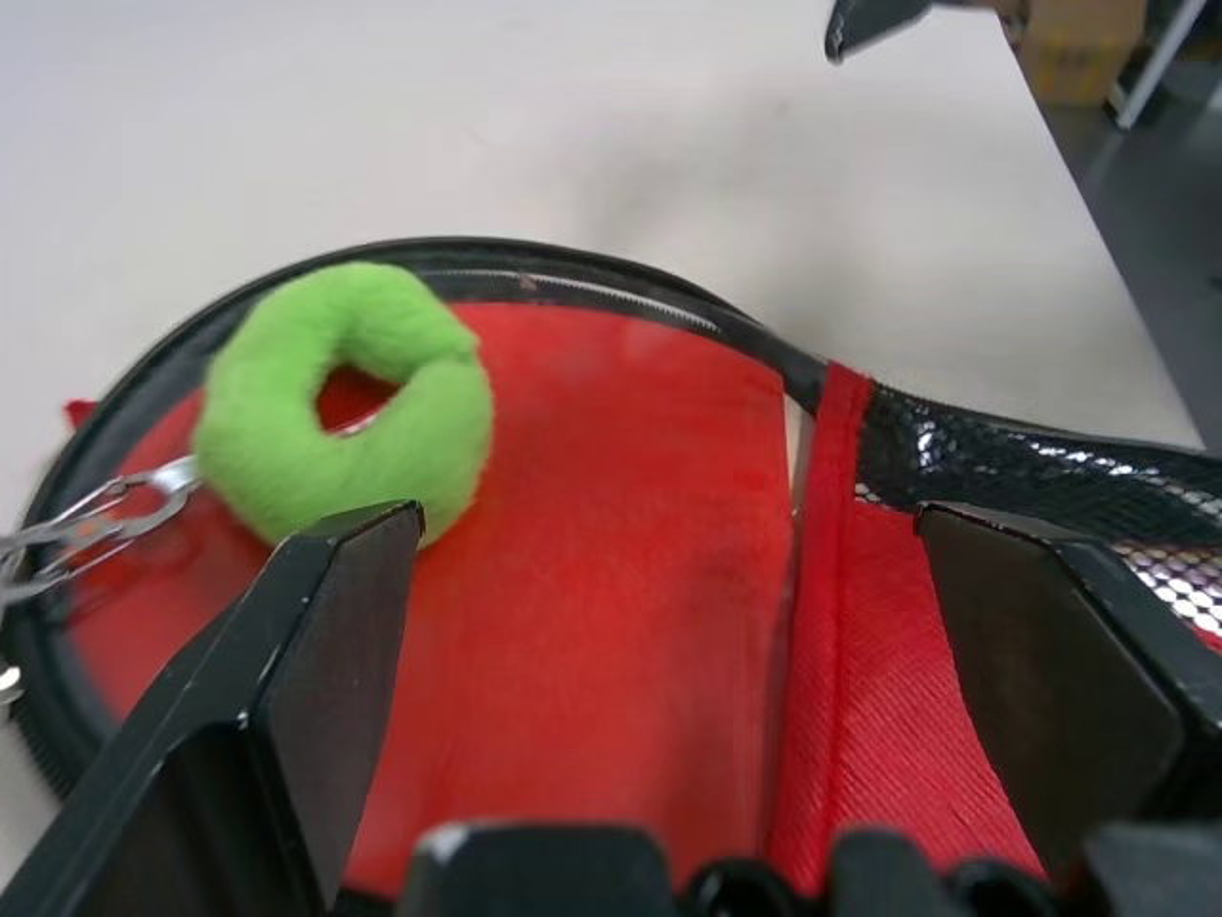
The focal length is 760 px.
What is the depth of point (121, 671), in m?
0.13
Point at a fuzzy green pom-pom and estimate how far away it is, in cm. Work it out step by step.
Location: (281, 472)
Edge pixels: (205, 401), (492, 405)
Size in the image = sqrt((492 - 205)**2 + (405 - 401)**2) = 287 px
True size ~ 5.5 cm
Depth = focal length * true size / size in the image = 760 * 5.5 / 287 = 14.6 cm
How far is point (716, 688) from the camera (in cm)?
13.6
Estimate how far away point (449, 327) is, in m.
0.17
